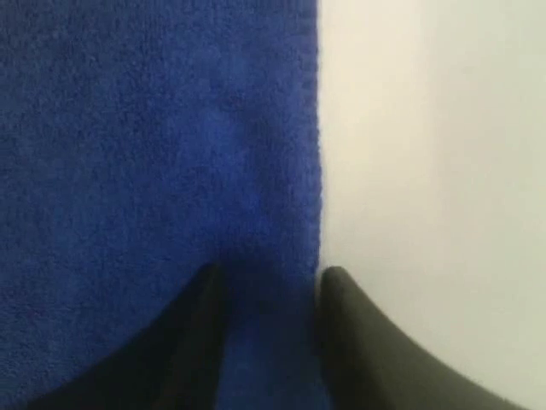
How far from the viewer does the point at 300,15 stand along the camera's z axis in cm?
11.3

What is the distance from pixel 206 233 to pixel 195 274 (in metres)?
0.014

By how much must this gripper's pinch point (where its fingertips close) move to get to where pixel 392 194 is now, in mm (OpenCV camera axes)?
(35, -30, 1)

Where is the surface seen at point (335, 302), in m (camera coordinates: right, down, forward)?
(0.014, 0.026, 0.095)

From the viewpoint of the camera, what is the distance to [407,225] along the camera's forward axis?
121mm

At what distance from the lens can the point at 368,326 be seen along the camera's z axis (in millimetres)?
85

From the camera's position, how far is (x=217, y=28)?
0.114m

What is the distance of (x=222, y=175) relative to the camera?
117 millimetres

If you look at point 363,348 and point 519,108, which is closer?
point 363,348

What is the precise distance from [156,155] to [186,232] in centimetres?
2.3

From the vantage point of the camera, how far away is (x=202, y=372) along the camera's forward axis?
0.084 meters

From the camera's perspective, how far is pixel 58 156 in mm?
115

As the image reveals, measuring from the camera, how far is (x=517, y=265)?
12.2 centimetres

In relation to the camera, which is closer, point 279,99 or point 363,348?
point 363,348

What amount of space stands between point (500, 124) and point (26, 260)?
13.6cm

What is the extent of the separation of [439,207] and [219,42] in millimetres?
77

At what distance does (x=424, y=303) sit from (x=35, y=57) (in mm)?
127

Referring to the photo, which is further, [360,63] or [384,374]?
[360,63]

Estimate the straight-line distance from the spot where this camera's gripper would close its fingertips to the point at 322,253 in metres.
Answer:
0.020

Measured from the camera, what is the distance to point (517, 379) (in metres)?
0.125

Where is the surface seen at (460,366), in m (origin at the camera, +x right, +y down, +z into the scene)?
(0.055, 0.053, 0.125)

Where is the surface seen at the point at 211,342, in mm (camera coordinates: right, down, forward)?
(-13, 34, 93)

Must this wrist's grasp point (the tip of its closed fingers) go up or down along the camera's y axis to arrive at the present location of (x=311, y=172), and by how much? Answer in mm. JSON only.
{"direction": "up", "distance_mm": 36}

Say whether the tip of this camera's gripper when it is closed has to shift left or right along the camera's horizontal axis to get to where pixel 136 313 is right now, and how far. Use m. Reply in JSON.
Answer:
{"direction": "left", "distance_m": 0.037}

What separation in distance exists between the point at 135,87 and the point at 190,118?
1.7 centimetres
